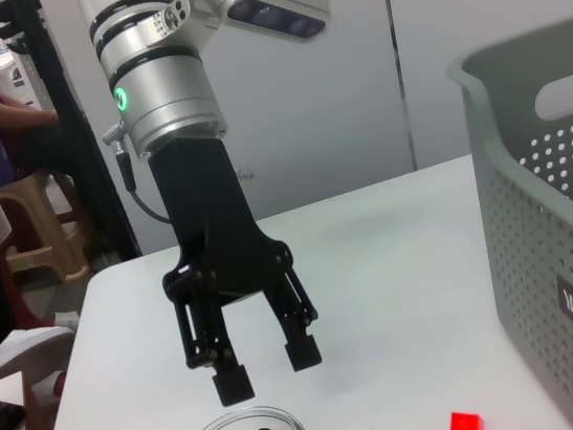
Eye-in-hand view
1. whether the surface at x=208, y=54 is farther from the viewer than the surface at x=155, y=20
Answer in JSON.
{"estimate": true}
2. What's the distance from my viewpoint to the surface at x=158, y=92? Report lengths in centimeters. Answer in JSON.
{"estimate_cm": 36.9}
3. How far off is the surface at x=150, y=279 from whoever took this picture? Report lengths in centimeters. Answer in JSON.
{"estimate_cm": 67.1}
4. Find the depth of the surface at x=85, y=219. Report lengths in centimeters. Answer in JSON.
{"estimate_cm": 255.4}
